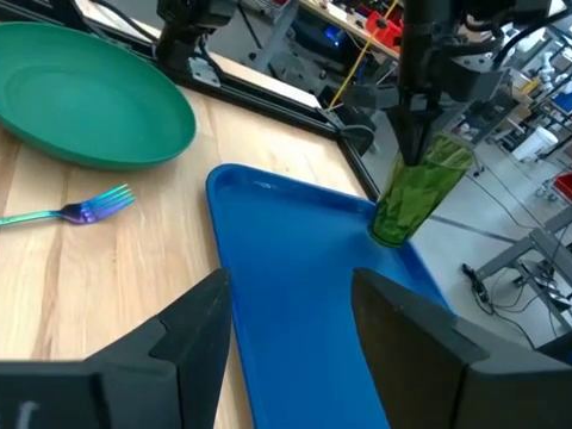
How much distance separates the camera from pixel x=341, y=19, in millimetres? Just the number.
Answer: 2337
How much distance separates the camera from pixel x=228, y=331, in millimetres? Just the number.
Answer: 97
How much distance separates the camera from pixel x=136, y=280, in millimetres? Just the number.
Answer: 325
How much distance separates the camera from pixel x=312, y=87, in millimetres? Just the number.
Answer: 3284
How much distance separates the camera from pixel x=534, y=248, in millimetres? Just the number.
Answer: 2551
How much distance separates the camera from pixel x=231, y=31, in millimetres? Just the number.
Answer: 3272
